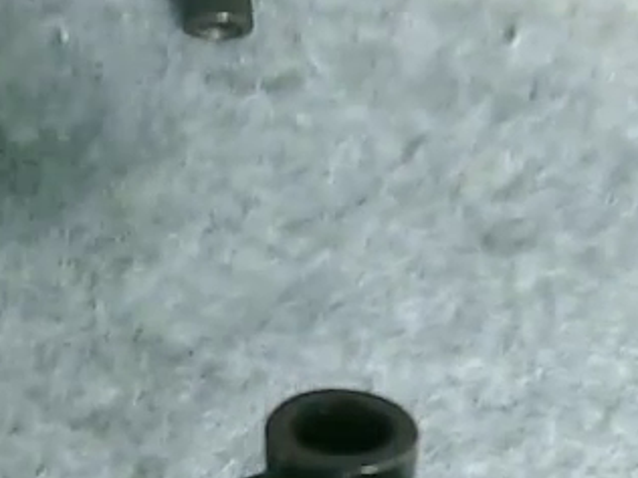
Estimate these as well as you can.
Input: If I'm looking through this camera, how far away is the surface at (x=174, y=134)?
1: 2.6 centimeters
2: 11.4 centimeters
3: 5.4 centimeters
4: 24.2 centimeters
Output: 4
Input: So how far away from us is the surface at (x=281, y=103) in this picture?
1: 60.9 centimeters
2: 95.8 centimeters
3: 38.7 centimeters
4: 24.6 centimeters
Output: 4
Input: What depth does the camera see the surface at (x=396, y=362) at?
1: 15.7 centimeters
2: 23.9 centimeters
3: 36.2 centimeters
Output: 2
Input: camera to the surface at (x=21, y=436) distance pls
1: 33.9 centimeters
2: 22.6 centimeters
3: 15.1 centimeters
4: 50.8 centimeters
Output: 2
